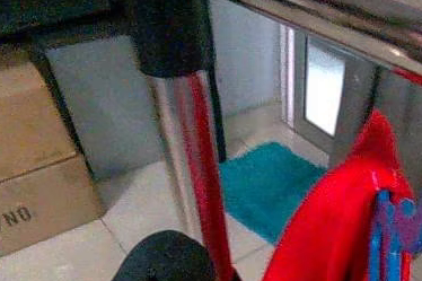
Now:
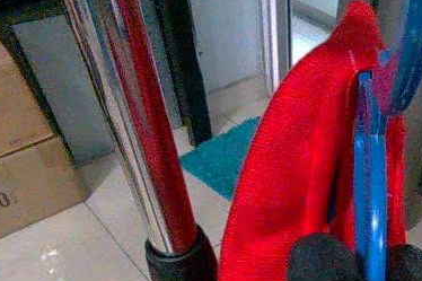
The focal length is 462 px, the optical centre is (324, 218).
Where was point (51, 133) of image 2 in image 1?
[74, 152]
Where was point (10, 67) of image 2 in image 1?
[42, 90]
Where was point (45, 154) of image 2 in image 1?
[67, 171]
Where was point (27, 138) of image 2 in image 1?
[51, 156]
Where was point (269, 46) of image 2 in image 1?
[285, 76]
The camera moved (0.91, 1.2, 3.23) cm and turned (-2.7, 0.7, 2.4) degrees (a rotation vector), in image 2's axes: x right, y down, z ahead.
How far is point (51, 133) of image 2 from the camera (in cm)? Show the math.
In image 1: (74, 152)
Lens distortion: small
Corrected for the turn = (74, 152) rotated by (2.7, -0.7, -2.4) degrees = (62, 140)
Shift in x = 62 - 51 = 11 px
Pixels from centre = 62 - 324 = -262 px
Depth = (focal length · move right - pixels from centre · move ahead) / shift = (462 · 0.91 - (-262) · 3.23) / 11 = (420.42 - (-846.26)) / 11 = 1266.68 / 11 = 115.2 cm
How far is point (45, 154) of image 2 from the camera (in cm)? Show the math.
In image 1: (67, 171)
Lens distortion: small
Corrected for the turn = (67, 171) rotated by (2.7, -0.7, -2.4) degrees = (56, 160)
Shift in x = 56 - 45 = 11 px
Pixels from centre = 56 - 324 = -268 px
Depth = (focal length · move right - pixels from centre · move ahead) / shift = (462 · 0.91 - (-268) · 3.23) / 11 = (420.42 - (-865.64)) / 11 = 1286.06 / 11 = 116.9 cm
